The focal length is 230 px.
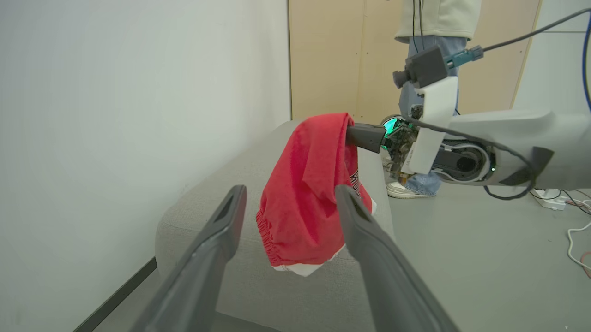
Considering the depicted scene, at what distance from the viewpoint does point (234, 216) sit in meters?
0.088

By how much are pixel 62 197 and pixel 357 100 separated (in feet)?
6.474

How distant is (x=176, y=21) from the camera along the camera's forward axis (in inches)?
30.88

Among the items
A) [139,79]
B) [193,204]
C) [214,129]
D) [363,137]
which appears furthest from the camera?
[214,129]

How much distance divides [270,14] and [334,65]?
687mm

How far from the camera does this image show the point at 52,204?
516 millimetres

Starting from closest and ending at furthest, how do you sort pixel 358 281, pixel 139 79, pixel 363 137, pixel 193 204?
pixel 363 137, pixel 358 281, pixel 193 204, pixel 139 79

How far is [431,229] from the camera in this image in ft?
3.155

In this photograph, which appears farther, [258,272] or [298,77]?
[298,77]

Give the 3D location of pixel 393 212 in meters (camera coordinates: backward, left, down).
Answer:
(-1.082, -0.475, 0.184)

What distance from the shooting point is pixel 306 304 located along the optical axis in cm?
43.6

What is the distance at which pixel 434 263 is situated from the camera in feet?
2.601

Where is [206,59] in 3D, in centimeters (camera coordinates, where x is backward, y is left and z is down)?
(-95.2, 38.6, -49.8)

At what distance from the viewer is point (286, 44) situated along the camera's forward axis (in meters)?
1.808

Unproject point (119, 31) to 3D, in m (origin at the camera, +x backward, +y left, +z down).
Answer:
(-0.609, 0.502, -0.410)

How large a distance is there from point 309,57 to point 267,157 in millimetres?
1510

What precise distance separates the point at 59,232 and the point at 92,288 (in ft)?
0.662

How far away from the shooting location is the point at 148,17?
68.4cm

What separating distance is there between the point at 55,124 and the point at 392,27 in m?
2.011

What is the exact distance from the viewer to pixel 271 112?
1.674m

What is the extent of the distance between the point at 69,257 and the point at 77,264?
34mm

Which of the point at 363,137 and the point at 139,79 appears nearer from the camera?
the point at 363,137
